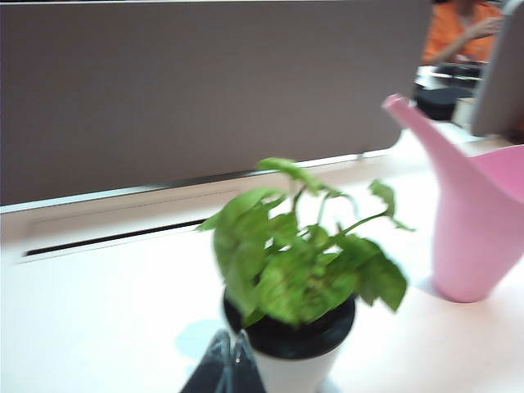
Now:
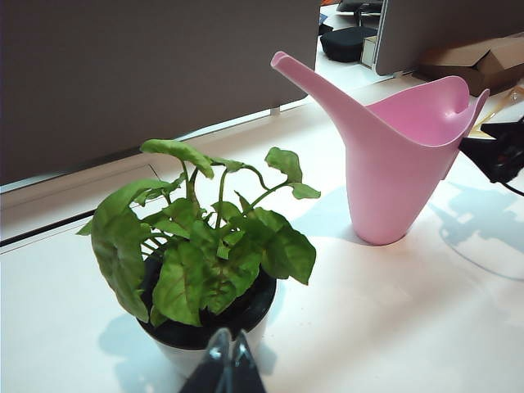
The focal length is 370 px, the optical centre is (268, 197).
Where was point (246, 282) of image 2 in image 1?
[338, 299]
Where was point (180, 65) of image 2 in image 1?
[281, 105]
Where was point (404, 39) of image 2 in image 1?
[502, 104]
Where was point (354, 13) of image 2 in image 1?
[450, 76]
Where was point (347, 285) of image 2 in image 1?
[421, 337]
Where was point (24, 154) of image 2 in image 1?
[137, 164]
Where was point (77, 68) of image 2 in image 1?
[195, 97]
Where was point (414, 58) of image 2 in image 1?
[510, 123]
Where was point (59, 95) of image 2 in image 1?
[176, 118]
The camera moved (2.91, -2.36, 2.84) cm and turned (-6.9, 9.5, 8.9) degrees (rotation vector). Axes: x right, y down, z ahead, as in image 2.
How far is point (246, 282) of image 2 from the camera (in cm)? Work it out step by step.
In image 1: (338, 299)
Lens distortion: small
Without the rotation = (338, 299) rotated by (6.9, -9.5, -8.9) degrees = (286, 244)
Disparity in x = 286 - 246 = 40 px
Pixels from centre = 286 - 268 = 18 px
Depth = (focal length * move right - pixels from centre * move ahead) / disparity = (370 * 2.91 - 18 * 2.84) / 40 = (1076.7 - 51.12) / 40 = 1025.58 / 40 = 25.6 cm
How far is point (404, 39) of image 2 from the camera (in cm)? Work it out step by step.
In image 1: (502, 104)
Lens distortion: small
Without the rotation = (502, 104) rotated by (6.9, -9.5, -8.9) degrees = (412, 35)
Disparity in x = 412 - 404 = 8 px, too small to triangulate
Estimated depth: about 94.6 cm
